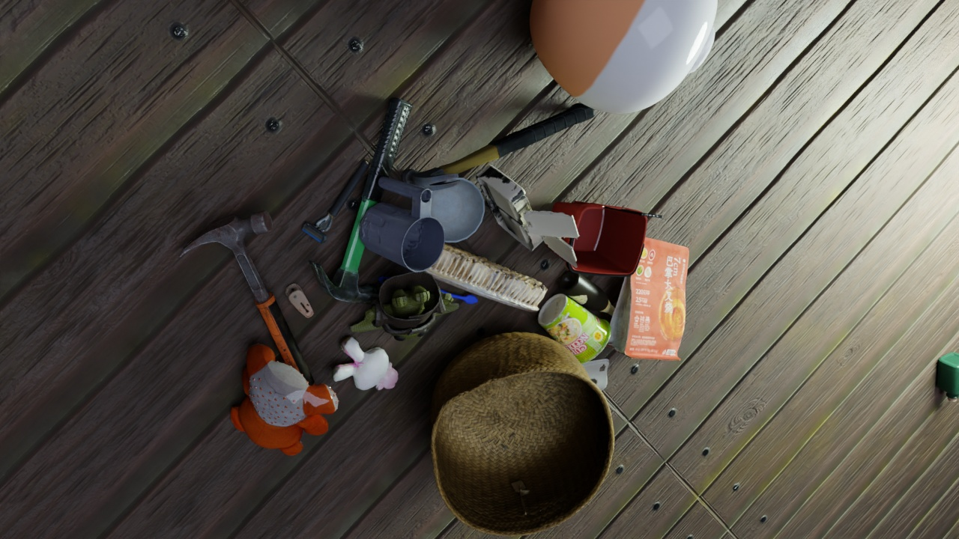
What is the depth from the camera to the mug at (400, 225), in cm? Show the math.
Edges: (366, 210), (444, 245)
True size across the view ≈ 12.6 cm
Size in pixels = √((444 − 366)² + (245 − 210)²) = 85 px
Focal length ≈ 690 px
Distance = focal length × true size ÷ size in pixels = 690 × 12.6 ÷ 85 = 102.3 cm
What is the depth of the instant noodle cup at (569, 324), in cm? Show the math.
Edges: (546, 300), (603, 349)
True size across the view ≈ 13.7 cm
Size in pixels = √((603 − 546)² + (349 − 300)²) = 75 px
Distance = focal length × true size ÷ size in pixels = 690 × 13.7 ÷ 75 = 126.0 cm
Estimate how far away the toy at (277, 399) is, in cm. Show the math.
Edges: (242, 373), (328, 430)
True size across the view ≈ 15.7 cm
Size in pixels = √((328 − 242)² + (430 − 373)²) = 103 px
Distance = focal length × true size ÷ size in pixels = 690 × 15.7 ÷ 103 = 105.2 cm
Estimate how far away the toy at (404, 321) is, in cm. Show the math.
Edges: (350, 329), (459, 305)
True size across the view ≈ 17.6 cm
Size in pixels = √((459 − 350)² + (329 − 305)²) = 112 px
Distance = focal length × true size ÷ size in pixels = 690 × 17.6 ÷ 112 = 108.4 cm
